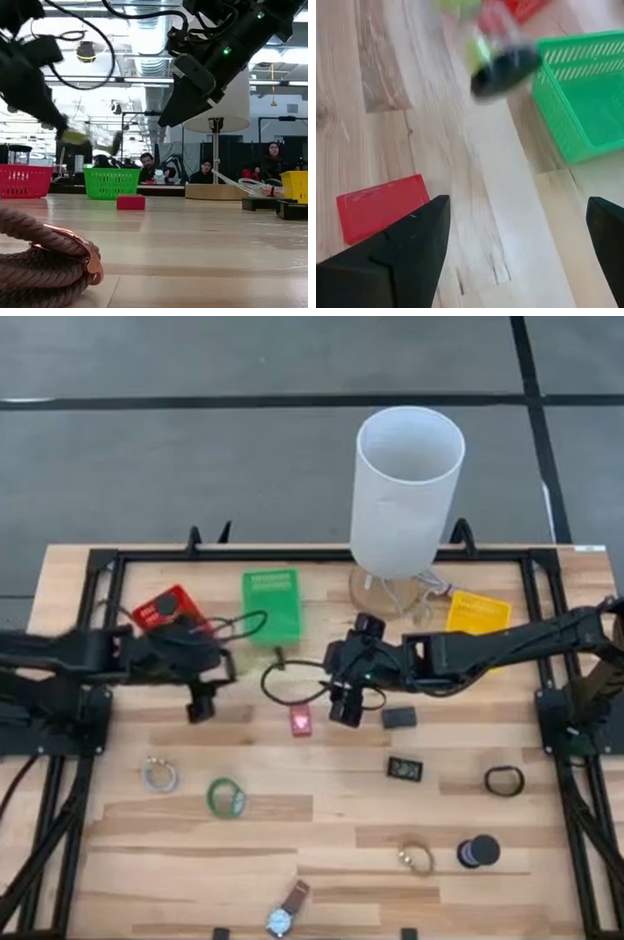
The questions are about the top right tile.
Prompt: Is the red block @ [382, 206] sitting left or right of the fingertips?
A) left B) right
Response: A)

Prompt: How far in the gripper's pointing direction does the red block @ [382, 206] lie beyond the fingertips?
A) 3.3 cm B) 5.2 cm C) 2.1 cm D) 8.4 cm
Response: D)

